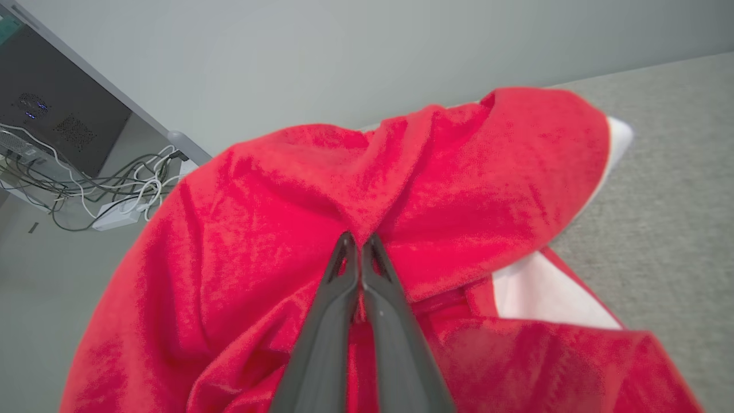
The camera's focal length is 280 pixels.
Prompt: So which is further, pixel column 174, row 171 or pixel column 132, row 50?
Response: Pixel column 174, row 171.

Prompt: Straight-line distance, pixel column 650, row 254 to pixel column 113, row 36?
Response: Roughly 633 mm.

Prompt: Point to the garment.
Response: column 275, row 190

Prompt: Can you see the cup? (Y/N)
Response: N.

